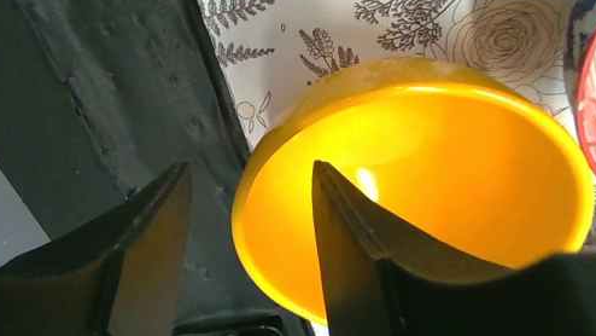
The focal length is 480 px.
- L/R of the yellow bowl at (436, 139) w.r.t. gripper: right
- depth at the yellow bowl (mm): 186
